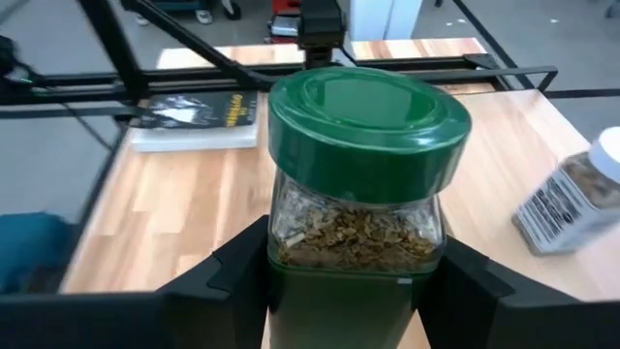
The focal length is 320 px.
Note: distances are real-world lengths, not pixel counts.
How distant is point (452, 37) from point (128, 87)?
2.276 m

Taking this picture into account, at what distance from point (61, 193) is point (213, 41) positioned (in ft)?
4.443

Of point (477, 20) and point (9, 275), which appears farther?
point (477, 20)

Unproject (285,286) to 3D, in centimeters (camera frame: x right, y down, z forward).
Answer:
(-0.6, 2.6, 7.6)

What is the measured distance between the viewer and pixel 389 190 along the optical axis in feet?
0.200

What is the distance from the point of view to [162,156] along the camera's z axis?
0.534 metres

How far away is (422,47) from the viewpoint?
738 millimetres

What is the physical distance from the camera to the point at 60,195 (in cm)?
137.0

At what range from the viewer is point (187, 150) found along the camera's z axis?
541mm

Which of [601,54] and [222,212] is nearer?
[222,212]

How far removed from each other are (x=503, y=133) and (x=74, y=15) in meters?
3.150

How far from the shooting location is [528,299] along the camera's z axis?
0.188 ft

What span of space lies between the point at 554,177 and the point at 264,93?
51.7 centimetres

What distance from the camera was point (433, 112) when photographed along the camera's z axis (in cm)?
6.9

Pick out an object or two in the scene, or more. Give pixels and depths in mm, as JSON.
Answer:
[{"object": "green-lidded jar", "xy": [360, 165], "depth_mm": 58}]

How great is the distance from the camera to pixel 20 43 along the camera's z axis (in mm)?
2161

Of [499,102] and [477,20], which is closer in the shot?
[499,102]

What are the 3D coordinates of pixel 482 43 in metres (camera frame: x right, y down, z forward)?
(1.198, -0.945, 2.187)
